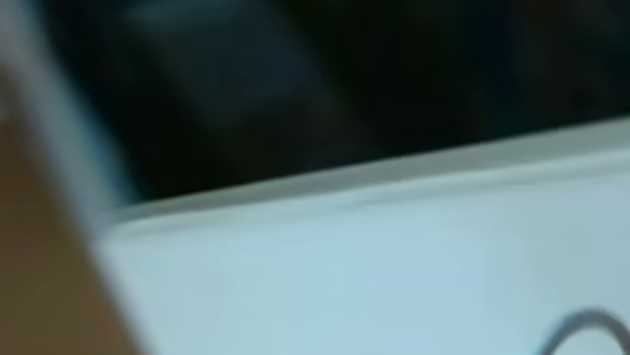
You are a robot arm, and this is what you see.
Of the two, point 525,351 and point 311,195, the one nearest the camera is point 525,351.
Point 121,230 has a depth from the camera of 40.4 inches.
Relative to the camera, point 107,314 sits at a depth of 43.2 inches.
Between point 107,314 and point 525,351, the distance is 25.0 inches.
From the camera's viewpoint, the closer of point 604,292 and point 89,166 is point 604,292.
The estimated distance from point 604,292 to point 121,230 is 25.0 inches.
The distance separating point 89,166 and point 114,338 is roughly 8.9 inches.
